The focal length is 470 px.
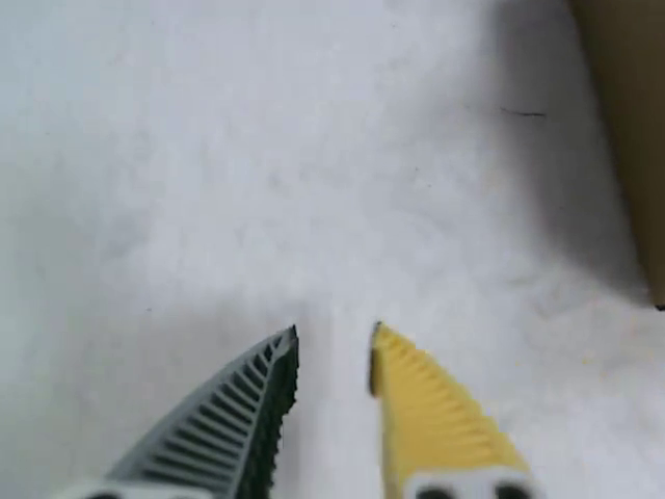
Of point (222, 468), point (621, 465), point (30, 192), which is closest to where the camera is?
point (222, 468)

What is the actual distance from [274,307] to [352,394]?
0.040 meters

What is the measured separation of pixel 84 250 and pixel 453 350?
0.448ft

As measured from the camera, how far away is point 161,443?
8.3 cm

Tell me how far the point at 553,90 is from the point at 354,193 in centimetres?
8.9

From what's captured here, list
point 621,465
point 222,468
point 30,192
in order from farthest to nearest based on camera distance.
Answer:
1. point 30,192
2. point 621,465
3. point 222,468

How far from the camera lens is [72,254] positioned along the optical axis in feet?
0.567

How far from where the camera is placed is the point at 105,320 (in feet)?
0.539

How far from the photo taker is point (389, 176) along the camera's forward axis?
0.580 feet

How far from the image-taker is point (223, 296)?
165mm

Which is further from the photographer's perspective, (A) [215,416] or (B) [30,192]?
(B) [30,192]

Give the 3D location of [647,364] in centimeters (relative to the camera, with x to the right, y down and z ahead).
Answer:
(10.1, 3.7, 15.1)

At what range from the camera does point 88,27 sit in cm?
20.6

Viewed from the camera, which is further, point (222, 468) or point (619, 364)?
point (619, 364)

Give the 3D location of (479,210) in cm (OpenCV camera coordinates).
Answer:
(5.3, -1.5, 17.1)

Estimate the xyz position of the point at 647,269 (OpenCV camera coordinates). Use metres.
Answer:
(0.107, 0.007, 0.159)

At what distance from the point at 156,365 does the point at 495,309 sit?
0.381 ft

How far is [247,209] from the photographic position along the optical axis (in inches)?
6.91

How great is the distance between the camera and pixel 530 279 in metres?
0.162

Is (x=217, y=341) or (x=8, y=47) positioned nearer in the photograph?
(x=217, y=341)

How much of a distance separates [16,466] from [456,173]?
0.180m

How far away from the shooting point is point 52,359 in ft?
0.527
